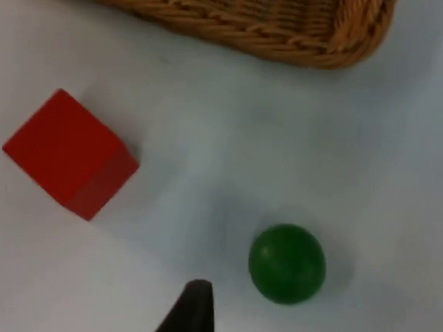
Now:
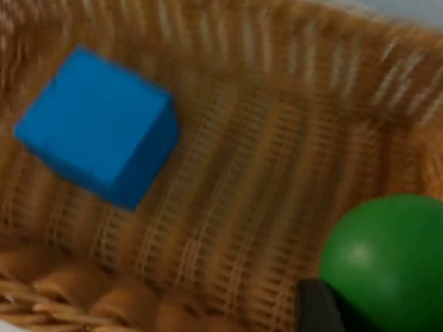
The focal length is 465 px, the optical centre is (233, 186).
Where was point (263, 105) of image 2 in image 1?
out of view
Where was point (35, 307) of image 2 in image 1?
out of view
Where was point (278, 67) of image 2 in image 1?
out of view
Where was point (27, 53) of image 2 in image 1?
out of view
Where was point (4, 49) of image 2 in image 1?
out of view
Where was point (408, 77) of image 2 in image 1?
out of view
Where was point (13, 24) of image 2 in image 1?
out of view
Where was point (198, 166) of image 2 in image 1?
out of view
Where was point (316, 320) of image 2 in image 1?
on the gripper
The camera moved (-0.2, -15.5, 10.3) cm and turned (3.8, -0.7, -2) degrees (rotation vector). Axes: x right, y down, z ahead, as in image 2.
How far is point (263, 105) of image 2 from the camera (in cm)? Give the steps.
In image 1: out of view, so can't triangulate
Depth ≈ 26.7 cm
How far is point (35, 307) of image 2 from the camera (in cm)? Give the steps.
In image 1: out of view, so can't triangulate
Depth ≈ 17.8 cm
